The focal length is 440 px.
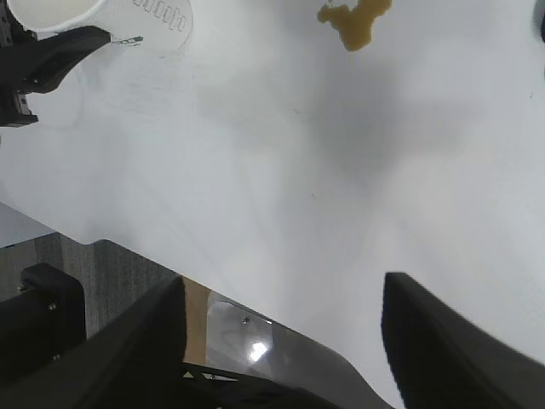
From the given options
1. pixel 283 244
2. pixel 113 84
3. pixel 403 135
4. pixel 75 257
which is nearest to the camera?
pixel 403 135

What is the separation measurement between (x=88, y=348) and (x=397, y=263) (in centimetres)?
25.9

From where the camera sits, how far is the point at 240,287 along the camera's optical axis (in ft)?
1.29

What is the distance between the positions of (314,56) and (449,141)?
0.368 feet

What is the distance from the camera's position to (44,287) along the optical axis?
507 mm

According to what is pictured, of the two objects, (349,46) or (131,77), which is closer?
(349,46)

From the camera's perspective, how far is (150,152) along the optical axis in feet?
1.41

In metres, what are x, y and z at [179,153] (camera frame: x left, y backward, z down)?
(0.090, -0.410, -0.039)

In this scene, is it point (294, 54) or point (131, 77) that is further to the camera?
point (131, 77)

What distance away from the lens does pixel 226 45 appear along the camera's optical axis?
14.12 inches

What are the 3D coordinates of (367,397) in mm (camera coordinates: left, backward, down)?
(-75, -357, 164)

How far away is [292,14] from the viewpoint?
0.32 metres

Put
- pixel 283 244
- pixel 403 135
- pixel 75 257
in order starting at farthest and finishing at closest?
pixel 75 257 → pixel 283 244 → pixel 403 135

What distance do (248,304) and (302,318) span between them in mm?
56

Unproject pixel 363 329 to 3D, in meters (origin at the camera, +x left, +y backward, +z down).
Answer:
(-0.067, -0.334, 0.102)

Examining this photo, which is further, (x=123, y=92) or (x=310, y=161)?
(x=123, y=92)

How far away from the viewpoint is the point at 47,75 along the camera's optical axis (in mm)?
310

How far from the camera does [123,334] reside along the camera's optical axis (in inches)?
3.44

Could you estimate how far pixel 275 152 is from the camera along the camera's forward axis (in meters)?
0.35

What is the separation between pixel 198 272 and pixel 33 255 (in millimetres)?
2197

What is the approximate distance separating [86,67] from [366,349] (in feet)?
1.27

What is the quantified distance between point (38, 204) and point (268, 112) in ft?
1.19

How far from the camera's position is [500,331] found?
0.28m
